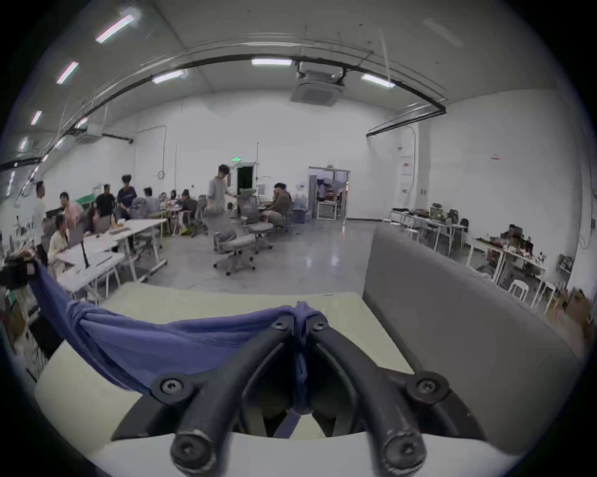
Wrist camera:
Estimate depth: pixel (379, 262). Measure in m. No need to be exact. Number only. Answer: 1.0
Pixel (155, 166) — depth (m)? No need to be exact. Number only. Answer: 5.4
Pixel (155, 166) to pixel (428, 207), how far (m)? No need to be exact. Number only. Answer: 11.6
Guess how far pixel (411, 348) is from the lens. Measure in m. No need to be exact. Number only. Answer: 0.6
Depth estimate for pixel (400, 250), please. Measure in m. No need to be exact. Number only. Answer: 0.8
Pixel (192, 253) further away than pixel (428, 207)? Answer: no
Give me the depth of pixel (290, 253). Measure in m. No need to be exact. Number only. Answer: 3.4
